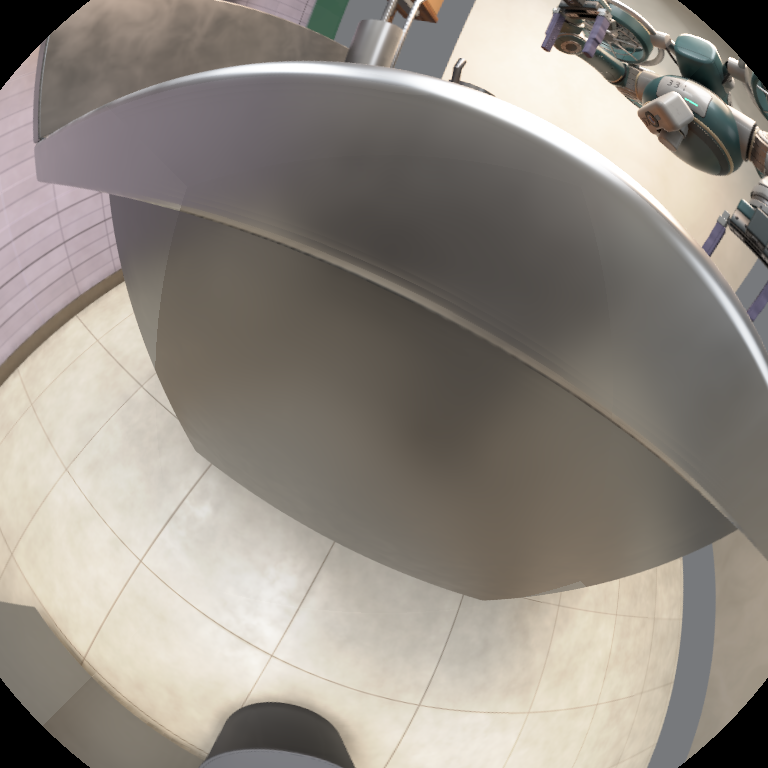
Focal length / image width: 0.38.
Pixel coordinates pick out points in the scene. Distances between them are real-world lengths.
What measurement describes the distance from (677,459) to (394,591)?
0.865 m

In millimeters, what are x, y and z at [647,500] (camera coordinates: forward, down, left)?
(193, 118, -268)

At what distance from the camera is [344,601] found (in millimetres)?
650

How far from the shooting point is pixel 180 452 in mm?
765

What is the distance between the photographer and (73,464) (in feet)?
1.840

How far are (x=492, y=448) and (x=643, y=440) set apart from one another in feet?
0.545

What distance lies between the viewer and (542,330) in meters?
0.064

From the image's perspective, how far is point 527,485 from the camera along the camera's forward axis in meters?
0.245

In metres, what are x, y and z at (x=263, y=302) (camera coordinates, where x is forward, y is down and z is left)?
(0.223, -0.068, 0.101)

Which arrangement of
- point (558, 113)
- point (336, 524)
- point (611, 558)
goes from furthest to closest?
point (558, 113)
point (336, 524)
point (611, 558)

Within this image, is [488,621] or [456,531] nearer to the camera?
[456,531]

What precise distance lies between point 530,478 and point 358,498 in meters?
0.261

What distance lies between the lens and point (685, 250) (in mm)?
34

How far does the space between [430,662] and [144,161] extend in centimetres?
106.4

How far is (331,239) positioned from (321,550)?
85.5 cm

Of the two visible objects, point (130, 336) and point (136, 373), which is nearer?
point (136, 373)

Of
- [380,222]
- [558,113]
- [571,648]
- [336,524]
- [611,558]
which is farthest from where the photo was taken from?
[558,113]

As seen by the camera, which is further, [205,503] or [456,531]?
[205,503]

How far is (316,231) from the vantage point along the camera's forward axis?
70 mm

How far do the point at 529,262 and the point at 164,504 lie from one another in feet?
3.241

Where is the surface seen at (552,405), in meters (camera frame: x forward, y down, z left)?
(0.180, 0.015, -0.117)

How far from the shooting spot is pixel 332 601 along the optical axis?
2.104 ft

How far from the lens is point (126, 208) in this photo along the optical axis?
8.09 inches
